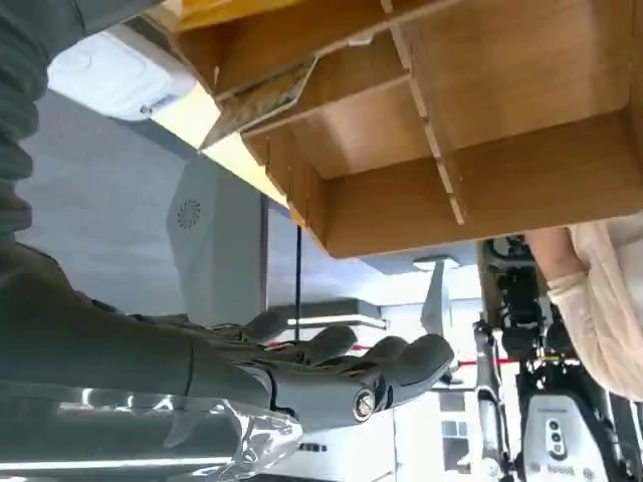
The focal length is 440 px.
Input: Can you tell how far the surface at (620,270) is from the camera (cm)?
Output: approx. 75.7 cm
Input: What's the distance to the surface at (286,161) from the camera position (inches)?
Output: approx. 11.1 in
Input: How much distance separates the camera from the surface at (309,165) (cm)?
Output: approx. 30.9 cm
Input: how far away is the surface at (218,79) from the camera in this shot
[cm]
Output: approx. 22.6 cm
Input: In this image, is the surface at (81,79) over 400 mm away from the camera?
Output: no
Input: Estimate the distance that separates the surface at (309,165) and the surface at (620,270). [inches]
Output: approx. 27.7 in
